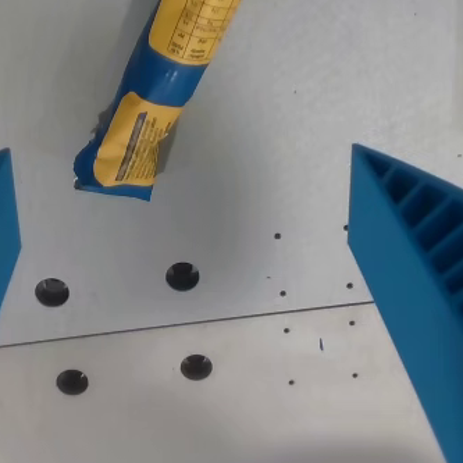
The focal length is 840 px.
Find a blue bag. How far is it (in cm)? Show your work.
Position in the image: (181, 39)
Edges: (146, 29), (210, 59)
Span in pixels = √((210 - 146)² + (59 - 29)²) = 71 px
Actual span ≈ 3.1 cm
Depth = focal length · actual span / span in pixels = 840 · 3.1 / 71 = 36.7 cm
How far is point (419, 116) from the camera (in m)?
0.415
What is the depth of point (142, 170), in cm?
39.1
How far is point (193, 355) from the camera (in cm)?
47.4
